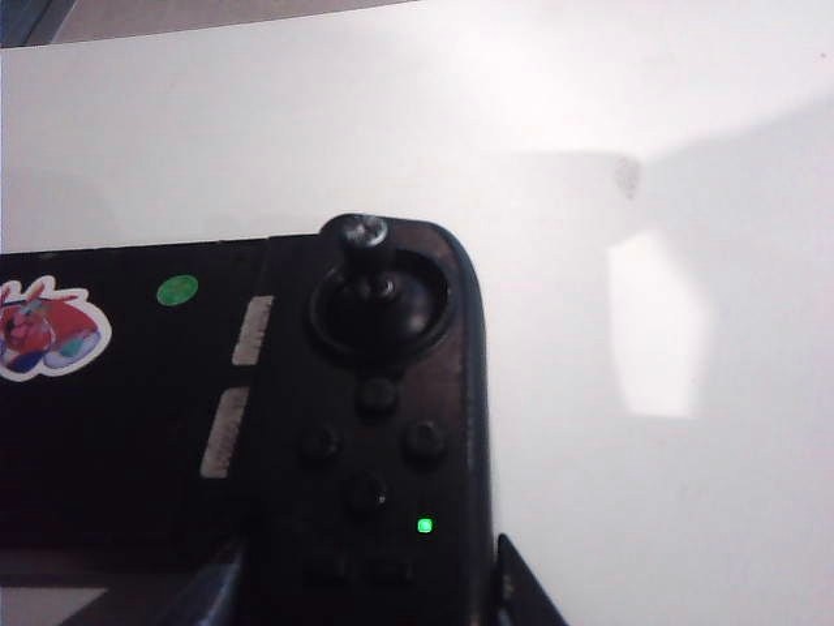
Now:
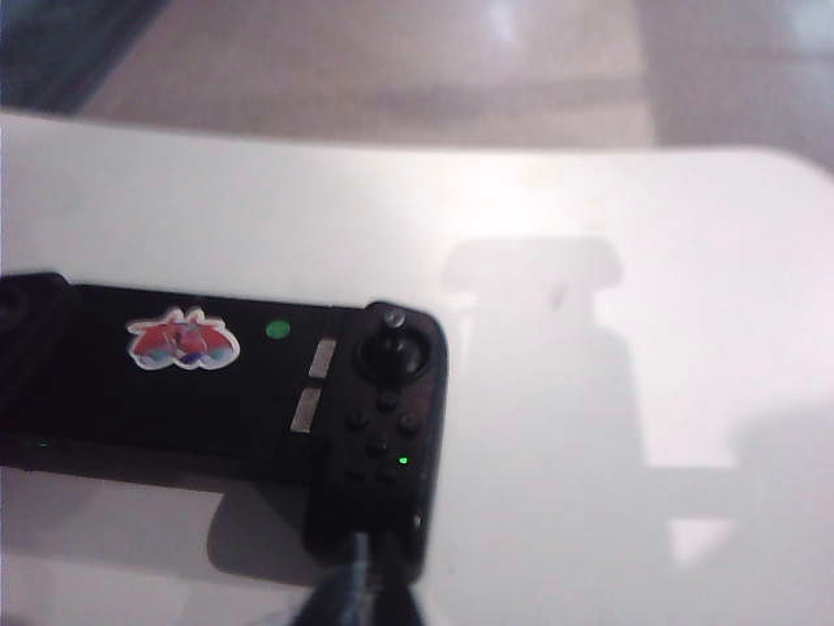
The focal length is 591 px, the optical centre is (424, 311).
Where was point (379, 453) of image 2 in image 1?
[372, 514]
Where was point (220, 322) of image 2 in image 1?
[81, 292]
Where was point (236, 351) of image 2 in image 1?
[104, 338]
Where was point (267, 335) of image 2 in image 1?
[159, 303]
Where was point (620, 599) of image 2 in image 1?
out of view
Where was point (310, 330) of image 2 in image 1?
[234, 284]
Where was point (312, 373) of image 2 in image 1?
[237, 360]
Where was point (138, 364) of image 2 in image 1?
out of view
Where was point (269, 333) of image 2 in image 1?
[161, 299]
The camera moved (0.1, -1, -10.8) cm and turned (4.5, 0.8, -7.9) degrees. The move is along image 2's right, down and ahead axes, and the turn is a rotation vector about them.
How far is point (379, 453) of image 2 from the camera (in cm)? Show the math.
In image 1: (372, 514)
Lens distortion: small
With the camera's turn undone = (372, 514) rotated by (-4.5, -0.8, 7.9) degrees = (330, 558)
Disparity in y = 558 - 453 = 105 px
Pixels from centre = 558 - 311 = 247 px
Depth = (focal length * move down - pixels from centre * move ahead) / disparity = (591 * (-1) - 247 * (-10.8)) / 105 = (-591 - (-2667.6)) / 105 = 2076.6 / 105 = 19.8 cm
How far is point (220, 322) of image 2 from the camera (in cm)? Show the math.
In image 1: (81, 292)
Lens distortion: small
With the camera's turn undone = (81, 292) rotated by (-4.5, -0.8, 7.9) degrees = (74, 290)
Disparity in x = 74 - 220 = -146 px
Pixels from centre = 74 - 424 = -350 px
Depth = (focal length * move right - pixels from centre * move ahead) / disparity = (591 * 0.1 - (-350) * (-10.8)) / (-146) = (59.1 - 3780) / (-146) = -3720.9 / (-146) = 25.5 cm
